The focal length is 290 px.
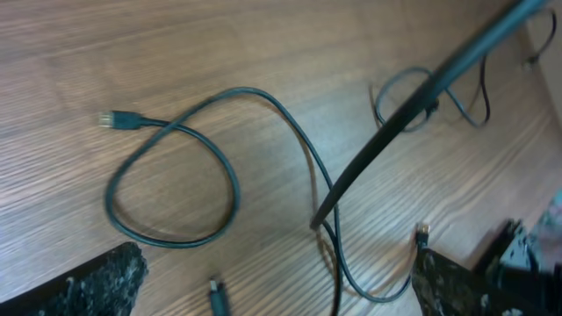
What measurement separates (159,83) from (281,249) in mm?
200

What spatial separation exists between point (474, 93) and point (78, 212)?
628mm

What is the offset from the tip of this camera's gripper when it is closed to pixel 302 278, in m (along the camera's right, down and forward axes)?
(0.023, 0.094, 0.206)

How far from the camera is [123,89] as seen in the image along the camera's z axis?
0.798ft

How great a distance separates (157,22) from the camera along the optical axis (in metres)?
0.265

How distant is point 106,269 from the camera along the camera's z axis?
0.248ft

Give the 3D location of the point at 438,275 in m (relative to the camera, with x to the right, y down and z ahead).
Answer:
(0.045, 0.034, 0.081)

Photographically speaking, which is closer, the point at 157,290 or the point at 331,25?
the point at 157,290

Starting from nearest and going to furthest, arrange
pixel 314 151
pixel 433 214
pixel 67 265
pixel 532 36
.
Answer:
pixel 67 265, pixel 314 151, pixel 433 214, pixel 532 36

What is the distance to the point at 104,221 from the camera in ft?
0.733

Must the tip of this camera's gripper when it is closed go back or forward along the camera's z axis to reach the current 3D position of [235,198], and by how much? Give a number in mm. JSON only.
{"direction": "forward", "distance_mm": 180}

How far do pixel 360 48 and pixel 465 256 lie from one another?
0.363 meters

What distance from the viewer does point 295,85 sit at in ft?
1.086

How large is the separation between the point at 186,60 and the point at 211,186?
12.4cm

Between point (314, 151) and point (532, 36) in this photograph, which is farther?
point (532, 36)

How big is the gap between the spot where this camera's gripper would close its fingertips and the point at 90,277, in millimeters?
53

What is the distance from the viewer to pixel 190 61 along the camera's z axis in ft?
0.901

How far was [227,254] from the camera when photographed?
0.267m

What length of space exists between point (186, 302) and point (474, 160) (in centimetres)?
50.9

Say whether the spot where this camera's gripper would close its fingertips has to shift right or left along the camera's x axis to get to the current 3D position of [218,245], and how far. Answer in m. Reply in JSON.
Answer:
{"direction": "left", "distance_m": 0.058}

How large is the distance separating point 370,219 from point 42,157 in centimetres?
33.6

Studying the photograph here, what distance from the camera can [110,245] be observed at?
0.223 m

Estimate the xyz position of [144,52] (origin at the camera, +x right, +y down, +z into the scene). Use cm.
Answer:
(-12.4, -9.6, 25.6)

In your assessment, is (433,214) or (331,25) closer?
(331,25)

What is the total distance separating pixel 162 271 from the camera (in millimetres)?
238

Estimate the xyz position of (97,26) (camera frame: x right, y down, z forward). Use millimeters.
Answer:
(-157, -113, 240)

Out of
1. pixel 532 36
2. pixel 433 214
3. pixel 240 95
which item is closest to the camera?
pixel 240 95
